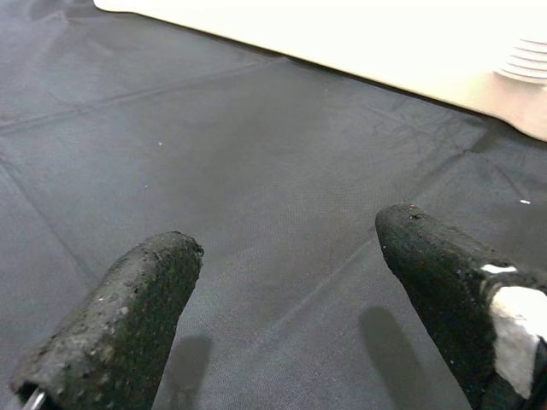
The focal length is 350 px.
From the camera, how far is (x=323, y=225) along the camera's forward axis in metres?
0.19

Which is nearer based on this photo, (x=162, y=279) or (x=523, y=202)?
(x=162, y=279)

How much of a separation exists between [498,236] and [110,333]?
201mm

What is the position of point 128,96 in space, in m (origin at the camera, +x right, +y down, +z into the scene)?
(-0.120, -0.088, 0.282)

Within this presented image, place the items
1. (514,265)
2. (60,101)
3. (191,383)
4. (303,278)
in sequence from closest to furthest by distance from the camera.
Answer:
(514,265) < (191,383) < (303,278) < (60,101)

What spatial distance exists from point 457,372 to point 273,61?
0.33 meters

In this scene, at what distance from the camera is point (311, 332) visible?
5.88 inches

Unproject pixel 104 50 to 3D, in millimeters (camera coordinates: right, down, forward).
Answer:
(-169, -152, 342)

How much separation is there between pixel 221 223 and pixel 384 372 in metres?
0.11

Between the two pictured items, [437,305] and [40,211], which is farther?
[40,211]

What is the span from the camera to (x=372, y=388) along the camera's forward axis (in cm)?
13.5

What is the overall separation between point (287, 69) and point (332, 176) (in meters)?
0.16

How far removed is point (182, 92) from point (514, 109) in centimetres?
27.1

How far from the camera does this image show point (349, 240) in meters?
0.19

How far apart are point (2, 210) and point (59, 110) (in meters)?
0.11

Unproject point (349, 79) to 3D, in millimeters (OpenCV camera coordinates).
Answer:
(71, -120, 332)

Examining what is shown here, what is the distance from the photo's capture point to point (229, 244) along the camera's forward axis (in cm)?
18.1

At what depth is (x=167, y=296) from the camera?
0.08m

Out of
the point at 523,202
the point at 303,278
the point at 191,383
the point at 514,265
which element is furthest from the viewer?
the point at 523,202

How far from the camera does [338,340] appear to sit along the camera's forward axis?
0.15 meters

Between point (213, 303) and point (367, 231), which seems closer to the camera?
point (213, 303)

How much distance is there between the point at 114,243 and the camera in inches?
6.93

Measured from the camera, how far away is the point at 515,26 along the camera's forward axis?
24.2 cm
